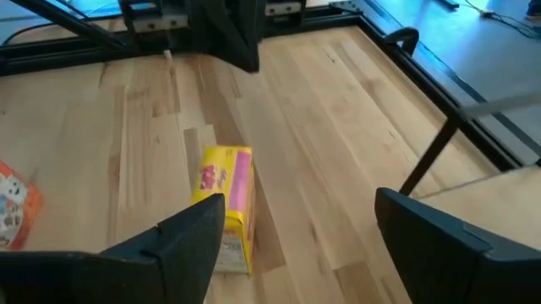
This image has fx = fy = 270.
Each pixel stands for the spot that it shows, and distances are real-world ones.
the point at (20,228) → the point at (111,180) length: 10 centimeters
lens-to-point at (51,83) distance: 48 centimeters
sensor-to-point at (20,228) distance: 30 centimeters
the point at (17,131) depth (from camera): 40 centimeters
